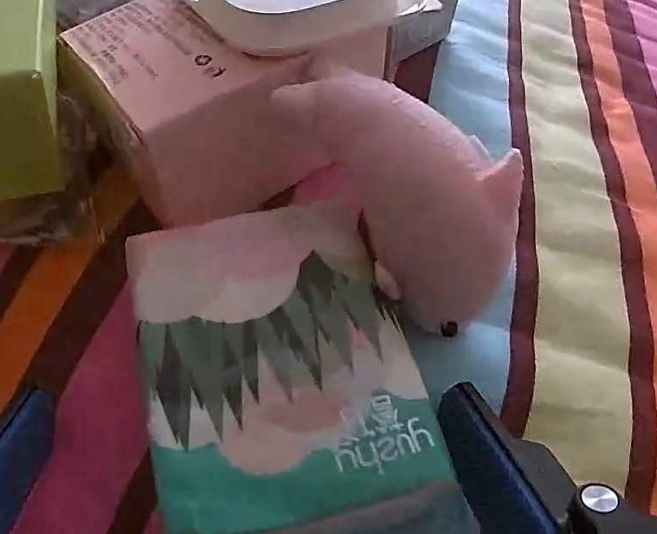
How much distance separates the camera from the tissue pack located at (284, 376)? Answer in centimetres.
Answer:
Close to 10.1 centimetres.
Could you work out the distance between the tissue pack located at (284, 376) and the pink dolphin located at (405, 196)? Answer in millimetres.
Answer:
43 millimetres
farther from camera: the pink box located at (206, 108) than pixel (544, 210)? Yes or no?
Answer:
No.
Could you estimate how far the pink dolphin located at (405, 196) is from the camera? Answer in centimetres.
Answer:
Depth: 10.8 centimetres.
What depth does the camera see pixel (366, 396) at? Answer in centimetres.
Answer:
It's about 10.0 centimetres away.
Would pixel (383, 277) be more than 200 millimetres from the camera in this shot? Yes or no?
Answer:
No.
